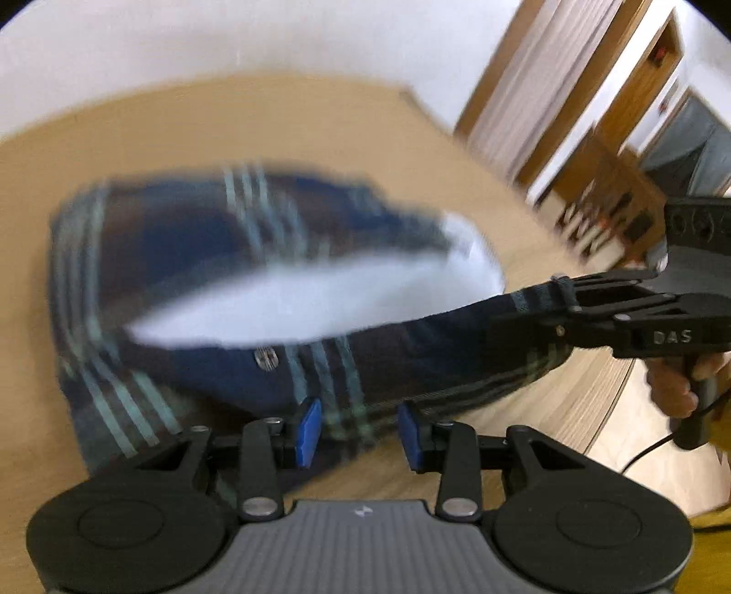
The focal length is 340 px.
Depth reading at the point at [468, 467] (centimetres)? Digits only.
Answer: 7.4
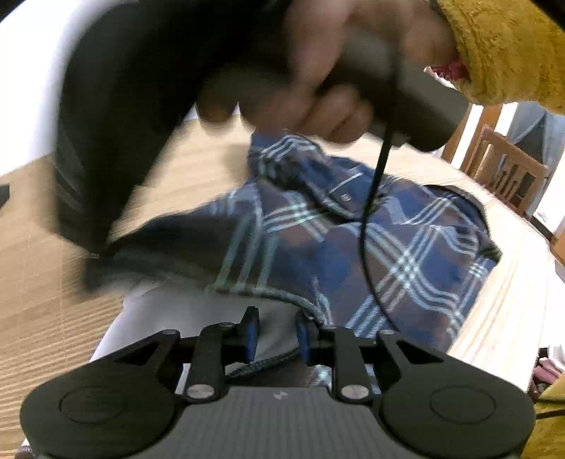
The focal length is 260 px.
Depth reading at the point at [291, 199] (centimetres)? Digits only.
Answer: 31.8
